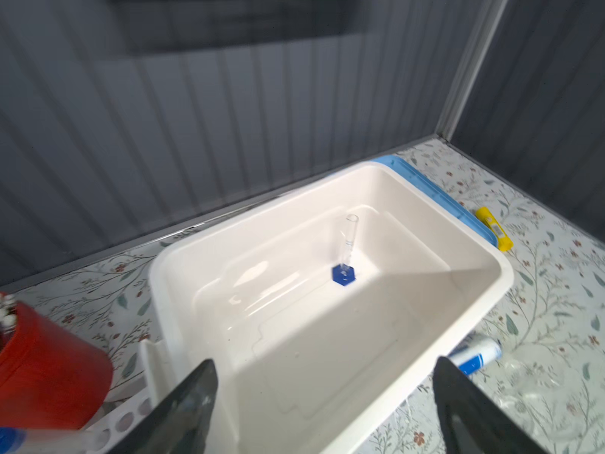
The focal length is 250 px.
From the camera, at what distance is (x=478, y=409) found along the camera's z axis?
0.213ft

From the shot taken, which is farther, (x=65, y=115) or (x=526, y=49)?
(x=526, y=49)

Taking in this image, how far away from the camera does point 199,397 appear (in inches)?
3.32

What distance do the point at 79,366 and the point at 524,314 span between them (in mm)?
631

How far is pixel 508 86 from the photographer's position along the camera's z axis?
0.61 metres

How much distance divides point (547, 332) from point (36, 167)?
81.1cm

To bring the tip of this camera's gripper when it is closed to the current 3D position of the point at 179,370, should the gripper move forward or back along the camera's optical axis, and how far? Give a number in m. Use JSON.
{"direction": "forward", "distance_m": 0.111}

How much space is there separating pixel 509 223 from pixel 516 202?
8.2 centimetres

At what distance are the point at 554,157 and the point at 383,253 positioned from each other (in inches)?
20.91

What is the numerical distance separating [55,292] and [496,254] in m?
0.65

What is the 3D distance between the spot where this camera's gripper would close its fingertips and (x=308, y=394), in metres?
0.29

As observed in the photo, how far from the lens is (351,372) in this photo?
353 mm

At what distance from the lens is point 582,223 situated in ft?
1.82

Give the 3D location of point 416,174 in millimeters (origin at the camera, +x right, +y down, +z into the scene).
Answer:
(291, -125, 620)

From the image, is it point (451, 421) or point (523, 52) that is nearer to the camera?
point (451, 421)

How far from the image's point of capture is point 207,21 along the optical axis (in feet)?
1.25

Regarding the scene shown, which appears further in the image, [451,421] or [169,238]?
[169,238]

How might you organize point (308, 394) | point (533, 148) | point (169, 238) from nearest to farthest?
point (308, 394), point (169, 238), point (533, 148)

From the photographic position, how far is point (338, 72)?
520 mm

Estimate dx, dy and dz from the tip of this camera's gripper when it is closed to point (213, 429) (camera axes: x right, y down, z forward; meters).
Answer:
(-0.069, 0.083, 0.091)

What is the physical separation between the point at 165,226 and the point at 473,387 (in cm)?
59.8

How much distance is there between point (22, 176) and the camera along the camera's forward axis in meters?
0.40

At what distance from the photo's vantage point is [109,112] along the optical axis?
0.40 m

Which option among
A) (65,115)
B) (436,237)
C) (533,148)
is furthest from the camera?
(533,148)

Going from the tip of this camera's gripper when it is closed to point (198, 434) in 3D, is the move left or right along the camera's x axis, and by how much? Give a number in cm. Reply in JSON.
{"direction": "left", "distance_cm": 4.1}

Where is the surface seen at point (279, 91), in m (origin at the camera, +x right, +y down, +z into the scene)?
(-0.042, -0.242, 0.491)

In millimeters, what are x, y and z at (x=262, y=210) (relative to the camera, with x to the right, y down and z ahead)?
(-47, -19, 319)
